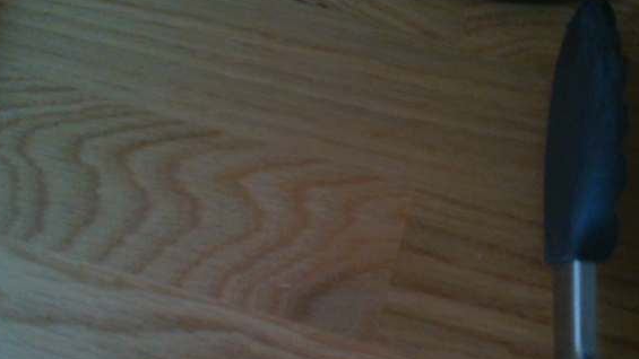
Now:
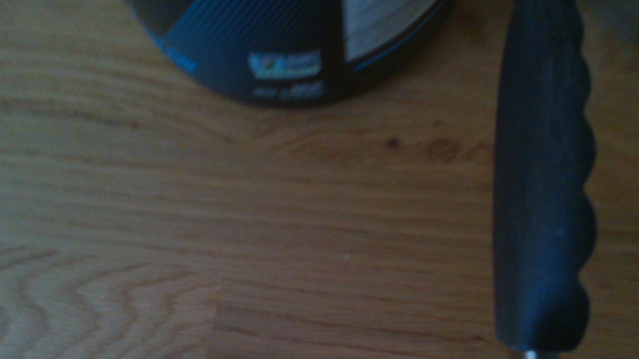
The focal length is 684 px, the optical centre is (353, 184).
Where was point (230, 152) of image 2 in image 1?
[433, 47]
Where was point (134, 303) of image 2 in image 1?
[305, 205]
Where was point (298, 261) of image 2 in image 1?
[504, 179]
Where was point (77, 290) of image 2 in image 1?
[239, 183]
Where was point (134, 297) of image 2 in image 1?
[306, 199]
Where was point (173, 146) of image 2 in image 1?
[368, 32]
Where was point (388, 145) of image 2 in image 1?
hidden
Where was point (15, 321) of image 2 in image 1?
[158, 211]
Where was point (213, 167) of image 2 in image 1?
[412, 61]
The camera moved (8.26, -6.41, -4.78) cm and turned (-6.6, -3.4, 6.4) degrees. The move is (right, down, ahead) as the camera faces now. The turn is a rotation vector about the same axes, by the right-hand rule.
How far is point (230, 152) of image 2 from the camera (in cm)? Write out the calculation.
Match in image 1: (433, 47)
Lens distortion: small
With the camera's turn undone = (433, 47) rotated by (6.6, 3.4, -6.4) degrees = (457, -49)
Parallax in x = 457 − 230 = 227 px
Pixels from centre = 457 − 353 = 104 px
Depth = (focal length × move right − pixels from centre × move ahead) / parallax = (684 × 8.26 − 104 × (-4.78)) / 227 = (5649.84 − (-497.12)) / 227 = 6146.96 / 227 = 27.1 cm
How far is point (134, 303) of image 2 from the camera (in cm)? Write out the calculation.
Match in image 1: (305, 205)
Lens distortion: small
With the camera's turn undone = (305, 205) rotated by (6.6, 3.4, -6.4) degrees = (344, 129)
Parallax in x = 344 − 134 = 210 px
Pixels from centre = 344 − 353 = -9 px
Depth = (focal length × move right − pixels from centre × move ahead) / parallax = (684 × 8.26 − (-9) × (-4.78)) / 210 = (5649.84 − 43.02) / 210 = 5606.82 / 210 = 26.7 cm
